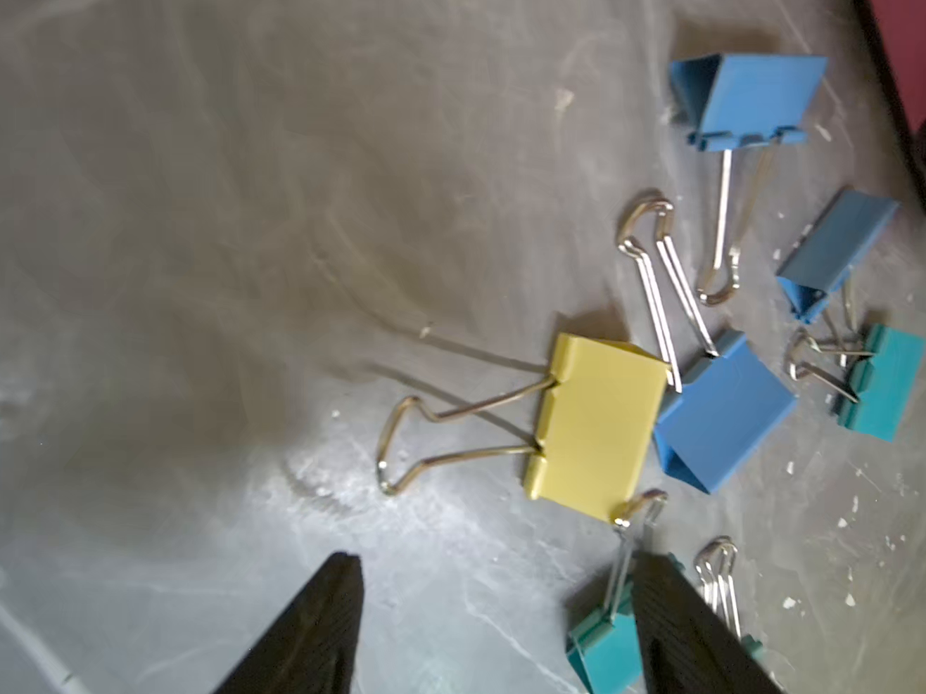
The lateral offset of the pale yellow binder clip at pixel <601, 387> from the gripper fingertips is 3.4 centimetres to the right.
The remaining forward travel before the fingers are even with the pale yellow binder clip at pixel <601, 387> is 5.8 centimetres.
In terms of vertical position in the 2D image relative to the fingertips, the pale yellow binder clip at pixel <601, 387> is further up.
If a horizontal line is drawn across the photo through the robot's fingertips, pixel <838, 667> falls below it.
